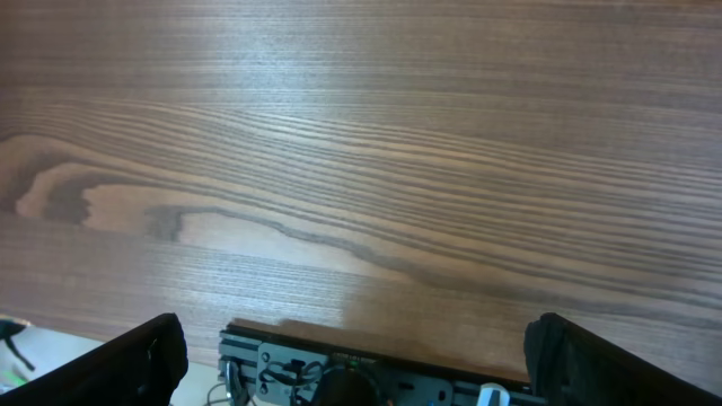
**Question:** Estimate how far the point at <684, 125> lies from the point at <239, 188> in the physical scene. No need to be exact.
**Answer:** ~41 cm

**Question:** What's the depth of the point at <464, 277> in this frame? No need to be exact.
**Answer:** ~36 cm

**Question:** Estimate the distance from the camera to the point at <353, 89>. No need to be exact.
**Answer:** ~35 cm

**Question:** the point at <239, 188> further from lens than the point at <612, 17>
**Answer:** Yes

